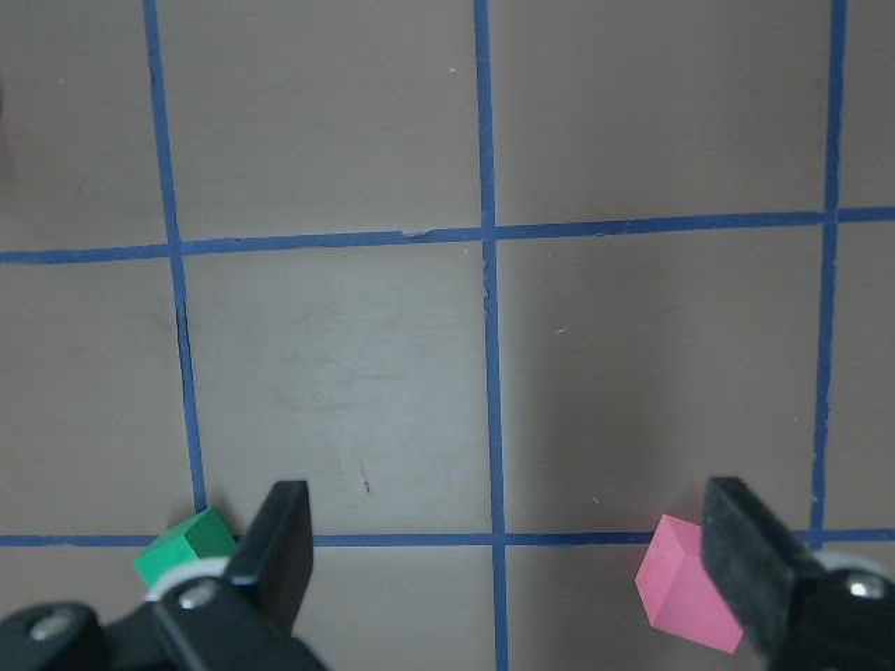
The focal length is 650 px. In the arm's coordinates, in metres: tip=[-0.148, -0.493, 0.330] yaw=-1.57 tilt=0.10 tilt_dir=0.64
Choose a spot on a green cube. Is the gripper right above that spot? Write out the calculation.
Green cube: pixel (203, 537)
Spot straight below the gripper: (510, 328)
Error right in the picture ≈ -0.237 m
Error up in the picture ≈ -0.157 m
Picture right, in the arm's axes = (cos(yaw), sin(yaw)) = (cos(-1.57), sin(-1.57)) = (0.001, -1.000)
Picture up, in the arm's axes = (-sin(yaw), cos(yaw)) = (1.000, 0.001)
Move = error right · picture right + error up · picture up = -0.237 · (0.001, -1.000) + (-0.157) · (1.000, 0.001) = (-0.157, 0.237) m
Goal = tip + move = (-0.148, -0.493) + (-0.157, 0.237) = (-0.305, -0.256) m
Length of the move = √((-0.157)² + 0.237²) = 0.284 m
Lined up (within 0.02 m)? 0.284 ≥ 0.02, so no
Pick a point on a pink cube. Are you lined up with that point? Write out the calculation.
Pink cube: pixel (685, 607)
Spot straight below the gripper: (510, 328)
Error right in the picture ≈ 0.118 m
Error up in the picture ≈ -0.186 m
Picture right, in the arm's axes = (cos(yaw), sin(yaw)) = (cos(-1.57), sin(-1.57)) = (0.001, -1.000)
Picture up, in the arm's axes = (-sin(yaw), cos(yaw)) = (1.000, 0.001)
Move = error right · picture right + error up · picture up = 0.118 · (0.001, -1.000) + (-0.186) · (1.000, 0.001) = (-0.186, -0.118) m
Goal = tip + move = (-0.148, -0.493) + (-0.186, -0.118) = (-0.334, -0.611) m
Length of the move = √((-0.186)² + (-0.118)²) = 0.220 m
Lined up (within 0.02 m)? 0.220 ≥ 0.02, so no
